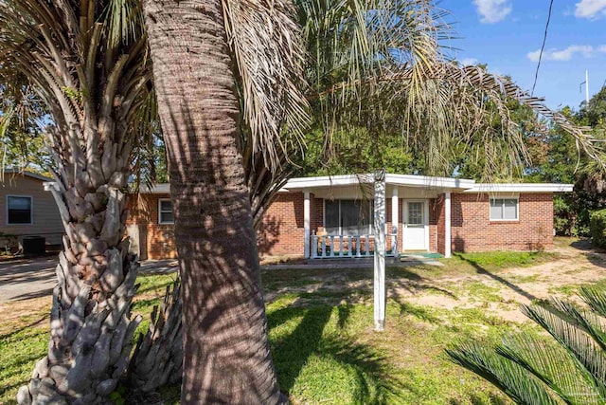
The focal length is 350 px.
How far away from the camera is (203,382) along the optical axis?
216cm

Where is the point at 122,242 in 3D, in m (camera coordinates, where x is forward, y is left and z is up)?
(3.60, 1.87, -0.41)

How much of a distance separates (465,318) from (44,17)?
280 inches

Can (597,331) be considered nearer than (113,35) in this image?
Yes

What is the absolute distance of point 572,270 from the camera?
10531 mm

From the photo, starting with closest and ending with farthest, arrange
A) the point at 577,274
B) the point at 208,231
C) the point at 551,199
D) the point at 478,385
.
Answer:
the point at 208,231, the point at 478,385, the point at 577,274, the point at 551,199

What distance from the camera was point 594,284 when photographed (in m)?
8.62

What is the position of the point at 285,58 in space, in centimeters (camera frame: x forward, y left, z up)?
(254, 13, 105)

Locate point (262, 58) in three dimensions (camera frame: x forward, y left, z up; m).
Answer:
(2.25, 0.26, 0.93)

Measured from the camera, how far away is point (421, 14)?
3.20 meters

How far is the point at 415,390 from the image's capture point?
371cm

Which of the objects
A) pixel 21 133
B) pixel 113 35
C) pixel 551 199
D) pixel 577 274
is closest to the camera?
pixel 113 35

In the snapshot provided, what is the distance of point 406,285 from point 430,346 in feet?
13.1

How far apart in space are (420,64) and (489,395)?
3.45 metres

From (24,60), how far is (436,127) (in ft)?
14.1

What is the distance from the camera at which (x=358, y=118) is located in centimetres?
463

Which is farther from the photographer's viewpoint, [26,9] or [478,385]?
[478,385]

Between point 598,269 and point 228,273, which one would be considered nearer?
point 228,273

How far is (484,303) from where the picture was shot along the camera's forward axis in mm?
7129

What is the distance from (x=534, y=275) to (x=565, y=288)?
184 centimetres

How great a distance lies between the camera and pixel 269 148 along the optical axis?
2262 mm

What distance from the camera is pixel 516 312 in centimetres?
648

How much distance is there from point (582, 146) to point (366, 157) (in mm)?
3189
